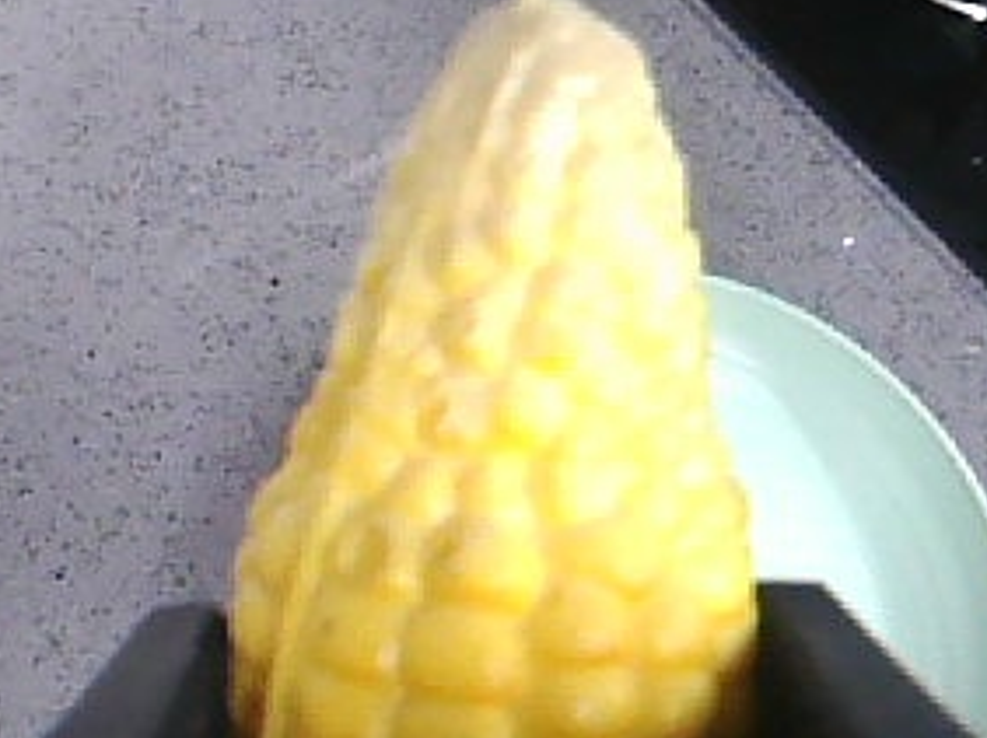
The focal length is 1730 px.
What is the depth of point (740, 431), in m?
0.497
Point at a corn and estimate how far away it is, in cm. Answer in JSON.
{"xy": [495, 575], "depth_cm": 9.9}
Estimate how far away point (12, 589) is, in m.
0.433
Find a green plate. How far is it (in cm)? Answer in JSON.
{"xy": [866, 498], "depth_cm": 48.7}
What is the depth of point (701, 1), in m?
0.585
